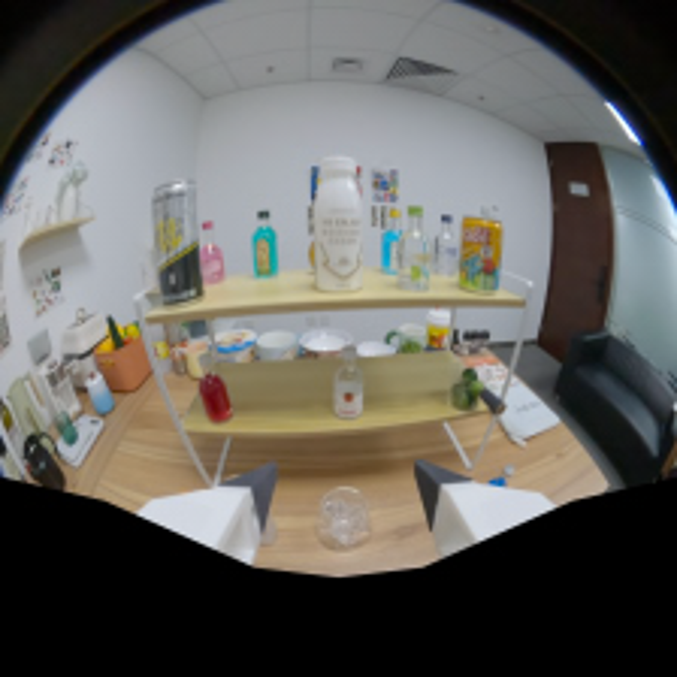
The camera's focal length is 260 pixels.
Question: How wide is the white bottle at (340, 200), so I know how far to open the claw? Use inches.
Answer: The white bottle at (340, 200) is roughly 1.8 inches across.

